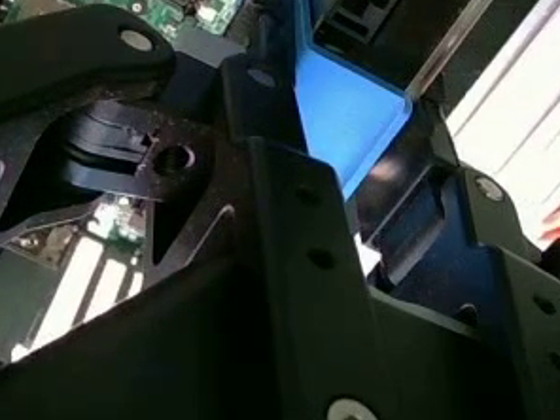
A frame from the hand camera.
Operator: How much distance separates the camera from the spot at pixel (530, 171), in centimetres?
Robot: 48.6
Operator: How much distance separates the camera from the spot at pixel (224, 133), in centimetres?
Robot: 10.2
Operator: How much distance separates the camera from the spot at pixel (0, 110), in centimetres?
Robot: 8.3
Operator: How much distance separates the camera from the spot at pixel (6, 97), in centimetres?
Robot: 8.5
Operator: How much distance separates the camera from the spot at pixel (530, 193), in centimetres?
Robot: 49.6
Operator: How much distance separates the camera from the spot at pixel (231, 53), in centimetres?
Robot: 12.1
